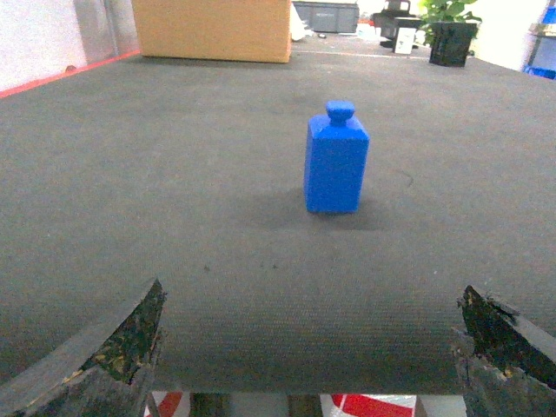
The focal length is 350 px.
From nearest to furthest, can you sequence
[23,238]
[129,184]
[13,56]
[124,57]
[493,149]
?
[23,238], [129,184], [493,149], [13,56], [124,57]

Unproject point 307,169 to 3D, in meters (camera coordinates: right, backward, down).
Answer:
(0.018, -0.310, -0.041)

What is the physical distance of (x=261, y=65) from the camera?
1.035 metres

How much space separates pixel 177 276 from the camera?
0.241m

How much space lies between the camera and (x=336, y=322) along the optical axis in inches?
8.63

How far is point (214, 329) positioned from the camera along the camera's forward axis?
21.7cm

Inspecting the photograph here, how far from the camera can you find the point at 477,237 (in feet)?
0.953

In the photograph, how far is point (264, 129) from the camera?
0.514 meters

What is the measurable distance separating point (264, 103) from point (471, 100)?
45.3 cm

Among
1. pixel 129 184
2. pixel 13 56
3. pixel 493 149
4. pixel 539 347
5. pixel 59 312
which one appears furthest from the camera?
pixel 13 56

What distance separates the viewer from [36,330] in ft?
0.689

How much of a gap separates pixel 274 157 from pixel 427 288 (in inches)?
9.55

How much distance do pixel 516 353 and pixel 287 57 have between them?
1144mm

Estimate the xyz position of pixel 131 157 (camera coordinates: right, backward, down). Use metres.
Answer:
(-0.180, -0.406, -0.068)

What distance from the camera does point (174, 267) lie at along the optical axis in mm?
248

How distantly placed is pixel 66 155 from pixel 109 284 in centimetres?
25.1

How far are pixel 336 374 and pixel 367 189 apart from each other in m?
0.196

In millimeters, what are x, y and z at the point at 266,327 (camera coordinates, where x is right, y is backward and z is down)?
(-13, -218, 69)

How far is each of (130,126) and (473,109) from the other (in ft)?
2.006

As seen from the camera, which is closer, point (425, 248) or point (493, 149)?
point (425, 248)

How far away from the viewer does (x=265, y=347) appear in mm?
212

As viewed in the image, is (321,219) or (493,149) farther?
(493,149)

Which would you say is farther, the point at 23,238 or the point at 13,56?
the point at 13,56
